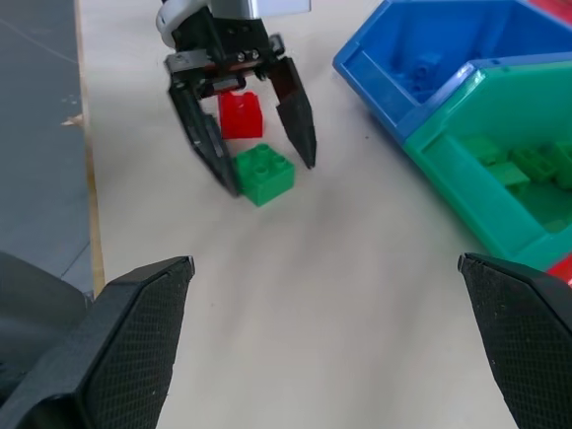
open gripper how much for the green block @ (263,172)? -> Approx. 3.3 cm
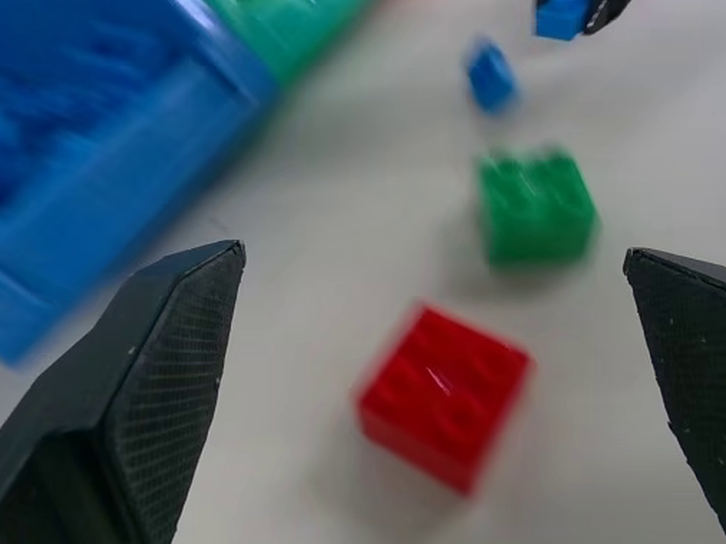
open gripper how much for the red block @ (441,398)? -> Approx. 3.0 cm
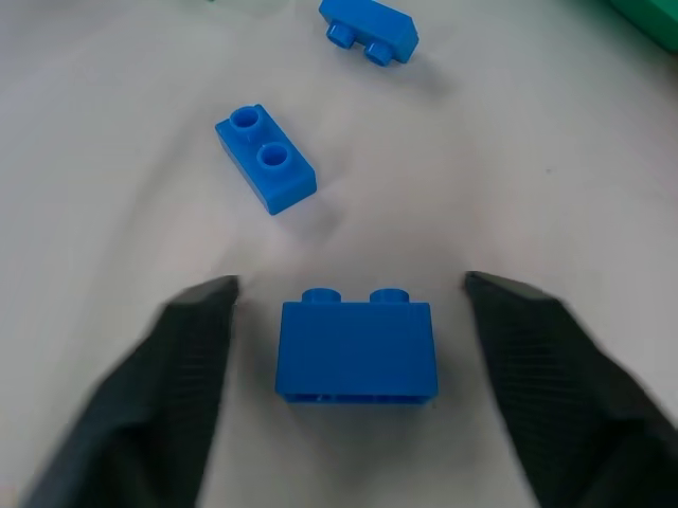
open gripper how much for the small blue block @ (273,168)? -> Approx. 1.7 cm
